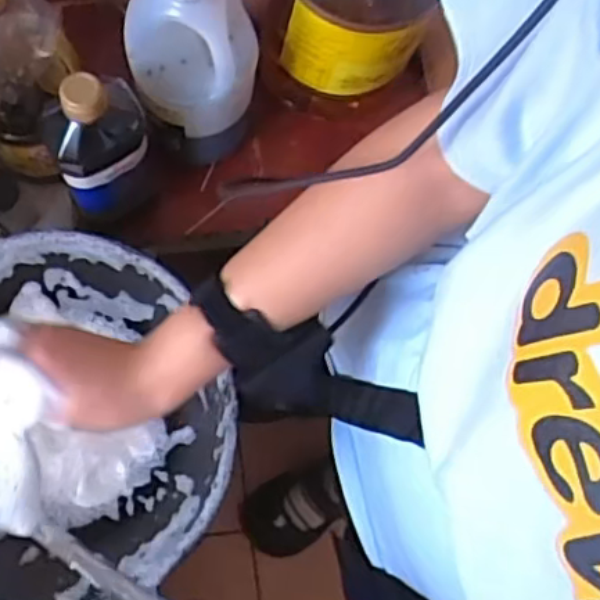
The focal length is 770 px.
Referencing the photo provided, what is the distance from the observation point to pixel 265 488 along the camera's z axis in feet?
4.468

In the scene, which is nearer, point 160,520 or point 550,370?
point 550,370

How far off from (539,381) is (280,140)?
54.7cm

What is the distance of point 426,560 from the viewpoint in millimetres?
525

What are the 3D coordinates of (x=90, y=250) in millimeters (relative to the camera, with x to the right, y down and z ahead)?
(-193, -46, 687)

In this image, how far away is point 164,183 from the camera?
860mm

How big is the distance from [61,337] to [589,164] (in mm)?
339

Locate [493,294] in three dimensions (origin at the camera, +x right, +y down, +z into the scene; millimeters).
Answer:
(90, -4, 383)

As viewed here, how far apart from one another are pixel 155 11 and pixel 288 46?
147 mm

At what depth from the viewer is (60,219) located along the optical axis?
0.801 m

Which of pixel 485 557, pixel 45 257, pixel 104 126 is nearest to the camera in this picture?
pixel 485 557

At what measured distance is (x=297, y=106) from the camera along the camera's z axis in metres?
0.811

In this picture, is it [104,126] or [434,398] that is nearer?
[434,398]

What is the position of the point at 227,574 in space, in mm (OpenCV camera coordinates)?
(-127, 457, 1341)

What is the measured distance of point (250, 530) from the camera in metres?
1.357

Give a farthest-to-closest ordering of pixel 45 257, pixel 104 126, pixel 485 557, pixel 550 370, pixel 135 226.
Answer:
pixel 135 226 → pixel 45 257 → pixel 104 126 → pixel 485 557 → pixel 550 370

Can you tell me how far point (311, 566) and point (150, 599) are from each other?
3.097 ft

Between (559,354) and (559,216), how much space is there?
6.0 centimetres

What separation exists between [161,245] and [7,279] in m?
0.172

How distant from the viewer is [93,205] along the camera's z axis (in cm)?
71.1

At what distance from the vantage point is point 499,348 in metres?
0.380

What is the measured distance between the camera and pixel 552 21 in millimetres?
310
